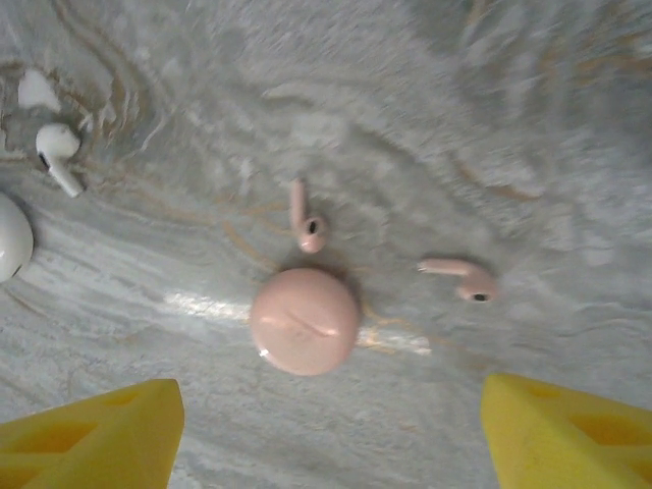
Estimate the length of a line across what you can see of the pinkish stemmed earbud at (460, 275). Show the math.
Real span: about 3.0 cm
Edge pixels: (435, 259), (494, 297)
Apparent span = sqrt((494 - 435)^2 + (297 - 259)^2) = 70 px
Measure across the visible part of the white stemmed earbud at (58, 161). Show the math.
Real span: about 2.8 cm
Edge pixels: (56, 123), (60, 185)
Apparent span = sqrt((60 - 56)^2 + (185 - 123)^2) = 62 px
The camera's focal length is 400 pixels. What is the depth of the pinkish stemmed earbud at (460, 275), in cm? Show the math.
Depth = focal length * real span / apparent span = 400 * 3.0 / 70 = 17.1 cm
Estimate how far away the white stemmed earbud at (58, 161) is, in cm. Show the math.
Depth = focal length * real span / apparent span = 400 * 2.8 / 62 = 18.1 cm
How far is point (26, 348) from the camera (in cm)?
22.4
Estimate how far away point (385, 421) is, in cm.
19.9
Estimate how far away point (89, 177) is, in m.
0.19
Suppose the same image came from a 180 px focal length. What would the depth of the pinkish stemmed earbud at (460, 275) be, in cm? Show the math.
Depth = focal length * real span / apparent span = 180 * 3.0 / 70 = 7.7 cm
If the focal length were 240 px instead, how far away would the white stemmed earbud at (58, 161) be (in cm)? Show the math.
Depth = focal length * real span / apparent span = 240 * 2.8 / 62 = 10.8 cm
